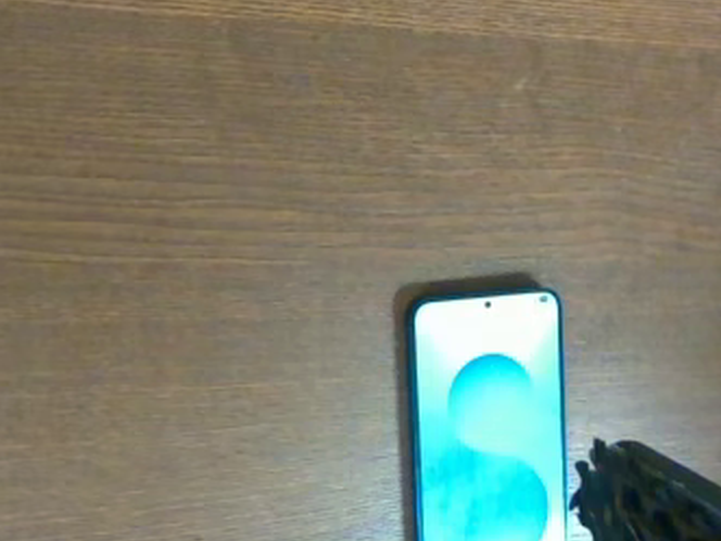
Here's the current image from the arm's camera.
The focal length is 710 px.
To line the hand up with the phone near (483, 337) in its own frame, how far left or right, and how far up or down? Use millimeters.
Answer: 95 millimetres right, then 116 millimetres down.
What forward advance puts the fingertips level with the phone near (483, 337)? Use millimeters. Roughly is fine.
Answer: Approximately 195 millimetres.
